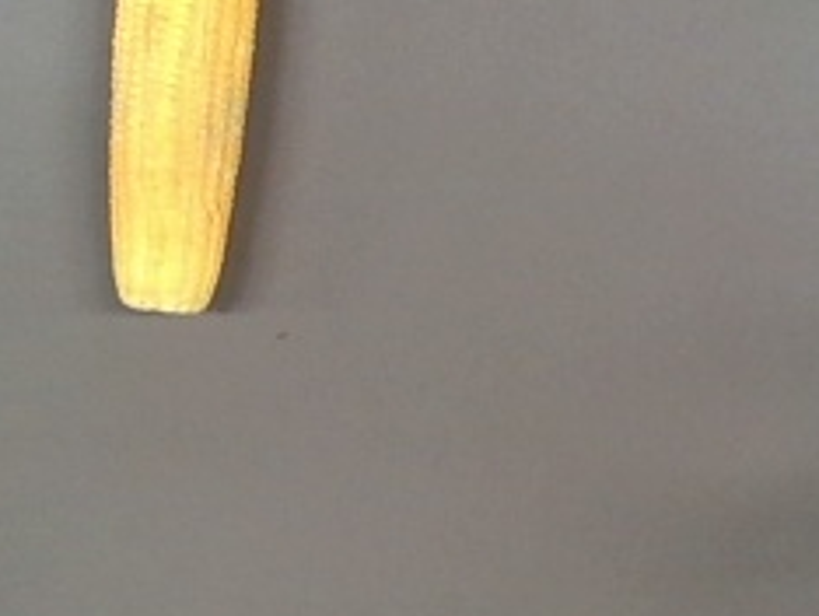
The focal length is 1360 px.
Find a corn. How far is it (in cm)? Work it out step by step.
Pixel: (183, 40)
Edge pixels: (112, 102), (244, 112)
Size in pixels = √((244 − 112)² + (112 − 102)²) = 132 px
Real size ≈ 4.9 cm
Depth = focal length × real size / size in pixels = 1360 × 4.9 / 132 = 50.5 cm
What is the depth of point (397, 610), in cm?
57.5
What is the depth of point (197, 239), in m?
0.52
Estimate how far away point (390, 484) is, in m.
0.57
